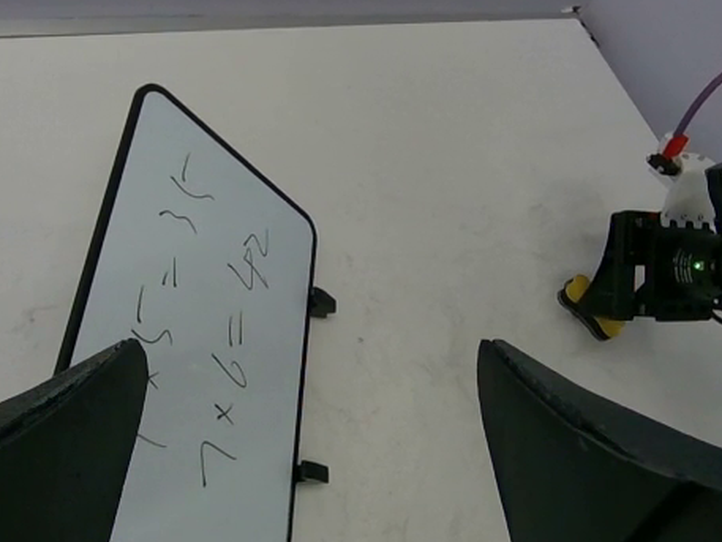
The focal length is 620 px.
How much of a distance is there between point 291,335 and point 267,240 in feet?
0.257

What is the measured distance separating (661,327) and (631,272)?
0.167 m

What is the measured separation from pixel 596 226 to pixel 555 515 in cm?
70.3

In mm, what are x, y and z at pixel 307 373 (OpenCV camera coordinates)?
(-46, 87, 527)

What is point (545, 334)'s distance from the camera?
0.646 meters

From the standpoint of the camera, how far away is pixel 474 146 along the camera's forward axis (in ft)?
2.414

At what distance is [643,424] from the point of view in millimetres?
94

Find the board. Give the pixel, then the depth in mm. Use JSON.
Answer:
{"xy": [258, 356], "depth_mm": 453}

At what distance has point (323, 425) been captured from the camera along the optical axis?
1.676 ft

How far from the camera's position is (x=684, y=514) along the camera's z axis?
0.210 feet

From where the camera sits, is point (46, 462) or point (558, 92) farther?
point (558, 92)

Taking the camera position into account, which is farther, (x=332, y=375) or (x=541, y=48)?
(x=541, y=48)

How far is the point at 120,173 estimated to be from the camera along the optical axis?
0.378 metres

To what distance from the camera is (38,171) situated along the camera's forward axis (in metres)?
0.518

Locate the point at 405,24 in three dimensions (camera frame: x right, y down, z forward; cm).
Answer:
(5.5, -31.0, 79.0)

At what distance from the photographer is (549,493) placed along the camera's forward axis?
0.103 meters

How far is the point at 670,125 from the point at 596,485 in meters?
0.957

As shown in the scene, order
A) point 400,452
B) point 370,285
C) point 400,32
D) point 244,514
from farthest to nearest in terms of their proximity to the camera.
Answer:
point 400,32 → point 370,285 → point 400,452 → point 244,514
